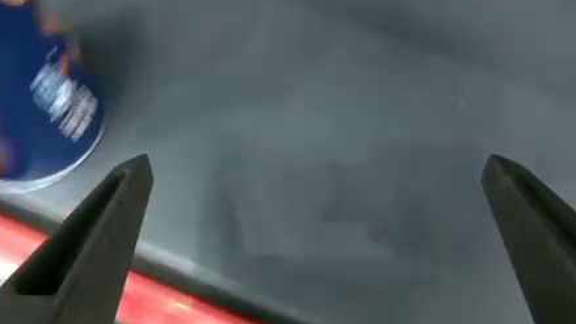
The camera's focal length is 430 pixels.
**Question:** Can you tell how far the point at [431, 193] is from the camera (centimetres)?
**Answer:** 18.6cm

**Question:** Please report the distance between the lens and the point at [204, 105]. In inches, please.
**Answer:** 7.6in

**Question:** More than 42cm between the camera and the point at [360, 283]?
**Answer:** no

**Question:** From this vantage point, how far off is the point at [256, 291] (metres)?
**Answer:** 0.165m

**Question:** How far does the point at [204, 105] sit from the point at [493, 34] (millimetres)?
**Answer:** 147mm

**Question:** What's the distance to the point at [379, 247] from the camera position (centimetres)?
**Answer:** 17.6cm

